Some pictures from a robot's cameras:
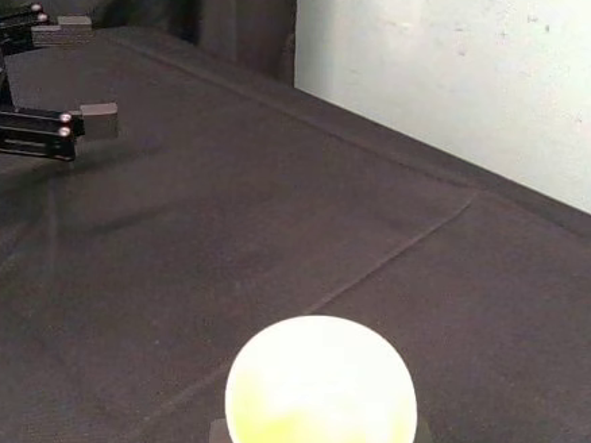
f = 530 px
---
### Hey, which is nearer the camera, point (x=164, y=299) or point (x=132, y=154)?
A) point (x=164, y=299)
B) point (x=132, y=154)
A) point (x=164, y=299)

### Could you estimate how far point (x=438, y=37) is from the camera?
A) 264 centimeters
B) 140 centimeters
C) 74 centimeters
C) 74 centimeters

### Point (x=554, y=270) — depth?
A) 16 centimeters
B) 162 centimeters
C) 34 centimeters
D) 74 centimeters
C) 34 centimeters

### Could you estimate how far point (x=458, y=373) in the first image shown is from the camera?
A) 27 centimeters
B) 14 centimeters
A) 27 centimeters

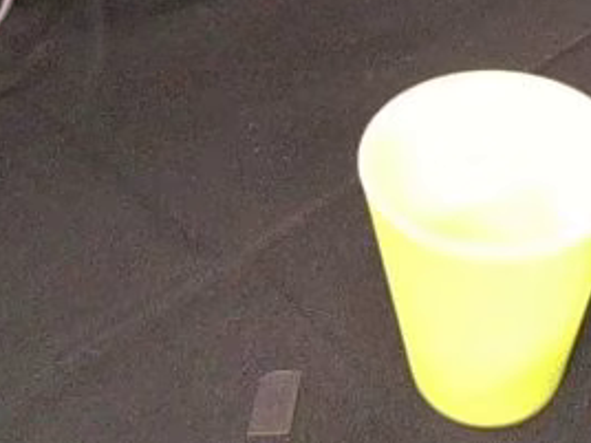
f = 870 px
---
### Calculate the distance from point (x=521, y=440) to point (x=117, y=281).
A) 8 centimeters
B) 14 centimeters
B) 14 centimeters

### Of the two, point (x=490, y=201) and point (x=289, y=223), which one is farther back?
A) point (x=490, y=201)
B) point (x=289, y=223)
B) point (x=289, y=223)

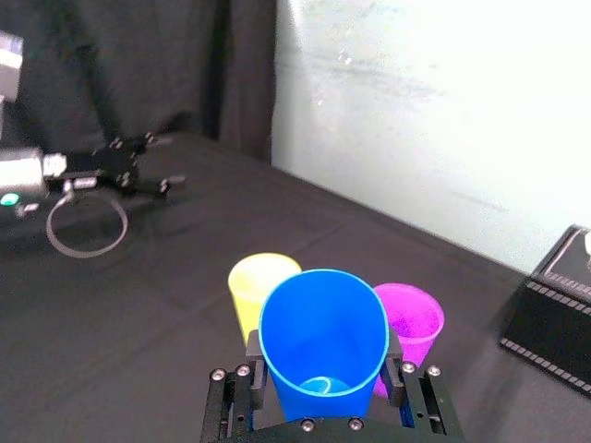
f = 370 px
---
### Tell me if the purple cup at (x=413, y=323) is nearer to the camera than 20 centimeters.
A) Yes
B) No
B) No

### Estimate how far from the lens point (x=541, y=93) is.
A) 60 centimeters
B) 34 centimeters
A) 60 centimeters

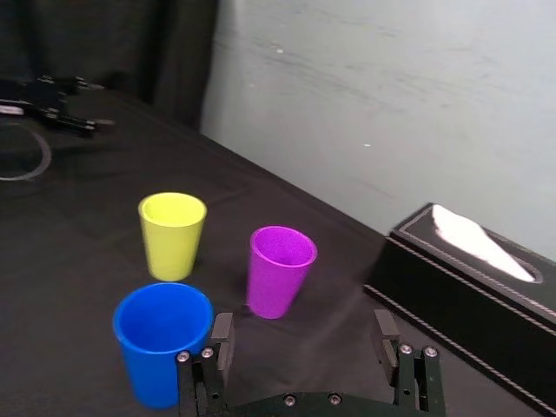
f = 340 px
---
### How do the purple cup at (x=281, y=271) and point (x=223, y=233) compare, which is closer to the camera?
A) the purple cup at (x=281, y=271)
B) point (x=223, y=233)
A) the purple cup at (x=281, y=271)

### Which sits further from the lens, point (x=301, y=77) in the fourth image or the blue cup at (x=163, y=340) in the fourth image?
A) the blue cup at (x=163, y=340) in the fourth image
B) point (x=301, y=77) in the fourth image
B) point (x=301, y=77) in the fourth image

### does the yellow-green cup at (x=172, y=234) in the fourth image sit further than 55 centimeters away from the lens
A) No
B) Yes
A) No

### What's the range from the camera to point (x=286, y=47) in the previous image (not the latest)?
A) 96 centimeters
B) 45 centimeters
A) 96 centimeters

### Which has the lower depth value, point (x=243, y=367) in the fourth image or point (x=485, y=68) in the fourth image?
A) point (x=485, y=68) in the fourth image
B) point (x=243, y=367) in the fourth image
B) point (x=243, y=367) in the fourth image

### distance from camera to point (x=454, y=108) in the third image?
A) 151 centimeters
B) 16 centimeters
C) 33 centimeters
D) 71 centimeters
D) 71 centimeters

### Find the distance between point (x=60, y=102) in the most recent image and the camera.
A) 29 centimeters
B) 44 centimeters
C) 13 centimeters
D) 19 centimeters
B) 44 centimeters

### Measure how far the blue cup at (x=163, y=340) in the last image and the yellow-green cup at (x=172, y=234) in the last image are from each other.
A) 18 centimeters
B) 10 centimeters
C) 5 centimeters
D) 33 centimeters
B) 10 centimeters

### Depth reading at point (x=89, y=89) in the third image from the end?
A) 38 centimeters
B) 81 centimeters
A) 38 centimeters

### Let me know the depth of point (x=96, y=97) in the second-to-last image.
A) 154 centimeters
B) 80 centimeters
B) 80 centimeters

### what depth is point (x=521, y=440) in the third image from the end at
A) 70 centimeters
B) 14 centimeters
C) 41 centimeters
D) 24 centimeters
D) 24 centimeters

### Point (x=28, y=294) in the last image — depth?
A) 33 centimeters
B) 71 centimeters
A) 33 centimeters

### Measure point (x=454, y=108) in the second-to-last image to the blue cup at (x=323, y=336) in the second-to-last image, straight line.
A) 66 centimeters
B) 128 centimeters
A) 66 centimeters

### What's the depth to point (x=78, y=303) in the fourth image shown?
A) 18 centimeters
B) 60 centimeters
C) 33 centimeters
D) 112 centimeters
C) 33 centimeters

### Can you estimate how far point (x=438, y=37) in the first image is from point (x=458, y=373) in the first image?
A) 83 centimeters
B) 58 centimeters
B) 58 centimeters

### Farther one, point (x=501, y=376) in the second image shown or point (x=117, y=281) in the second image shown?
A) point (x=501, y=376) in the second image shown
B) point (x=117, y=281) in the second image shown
B) point (x=117, y=281) in the second image shown

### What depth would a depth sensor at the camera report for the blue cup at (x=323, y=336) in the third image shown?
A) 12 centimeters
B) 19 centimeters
B) 19 centimeters

